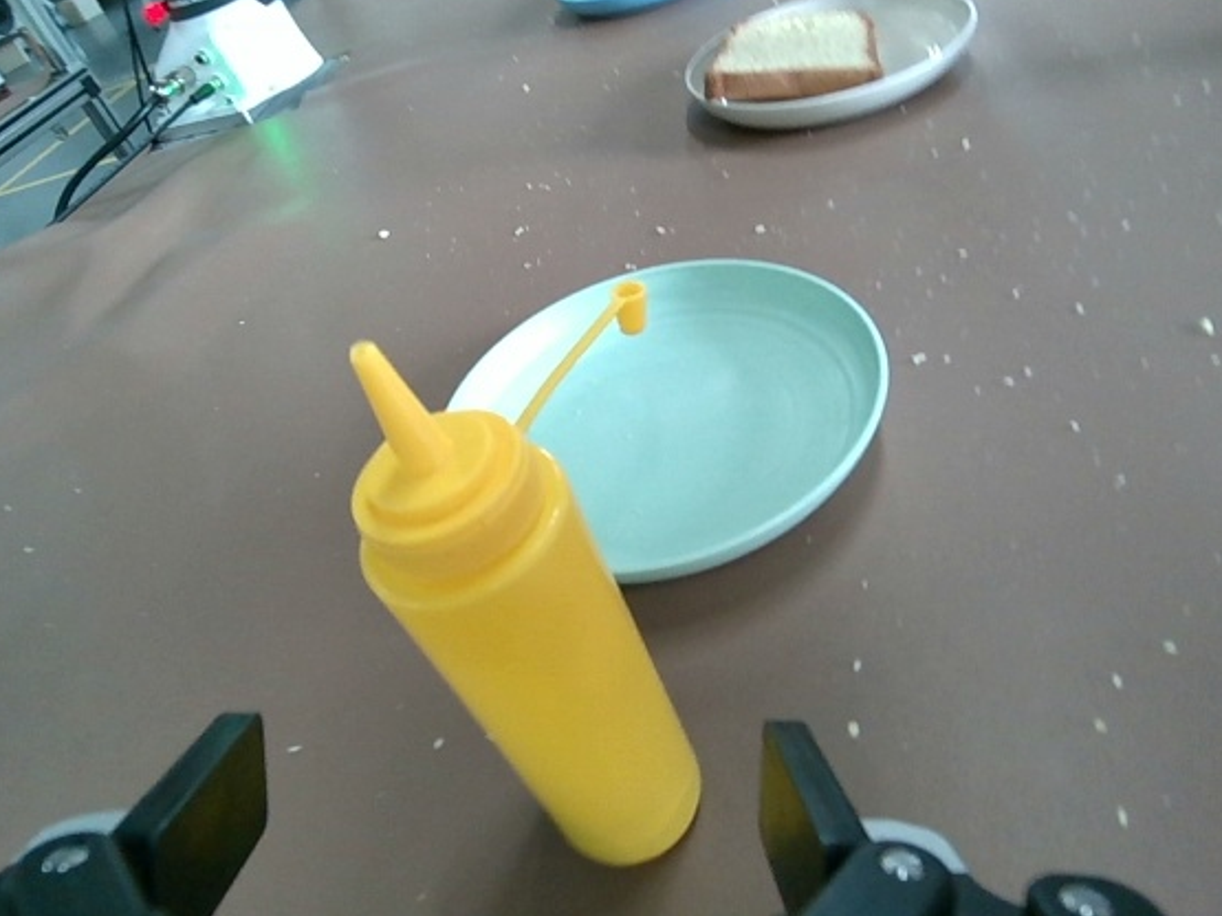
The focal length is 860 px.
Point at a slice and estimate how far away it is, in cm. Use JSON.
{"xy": [776, 56], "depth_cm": 58.6}
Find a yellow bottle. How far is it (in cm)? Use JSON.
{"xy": [481, 555], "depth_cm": 16.4}
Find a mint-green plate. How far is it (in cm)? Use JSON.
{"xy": [701, 430], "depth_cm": 37.7}
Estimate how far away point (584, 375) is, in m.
0.432
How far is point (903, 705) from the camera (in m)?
0.263
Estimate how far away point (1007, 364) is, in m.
0.357
